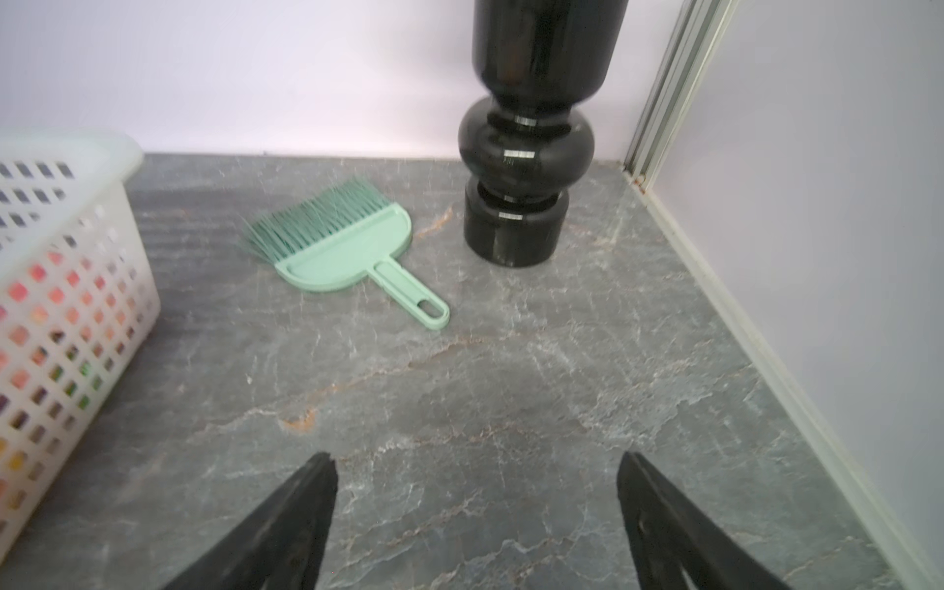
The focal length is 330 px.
**Question:** Say which of the mint hand brush near (348,250) and the black vase near (521,154) is closer to the gripper's fingertips.
**Answer:** Closest is the black vase.

